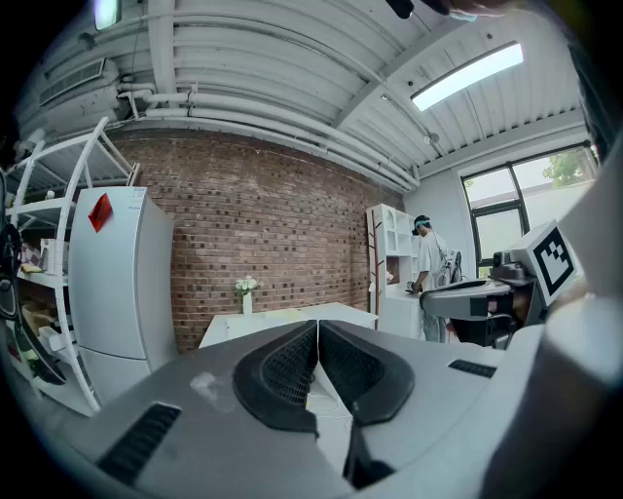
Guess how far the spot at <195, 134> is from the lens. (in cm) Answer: Approx. 102.0 cm
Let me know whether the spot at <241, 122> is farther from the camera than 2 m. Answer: No
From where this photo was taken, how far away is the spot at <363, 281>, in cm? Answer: Approx. 185.9 cm
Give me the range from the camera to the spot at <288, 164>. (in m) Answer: Approx. 1.509 m
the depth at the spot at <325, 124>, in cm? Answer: Approx. 154.0 cm
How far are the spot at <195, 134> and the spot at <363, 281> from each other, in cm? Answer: Approx. 259.4 cm
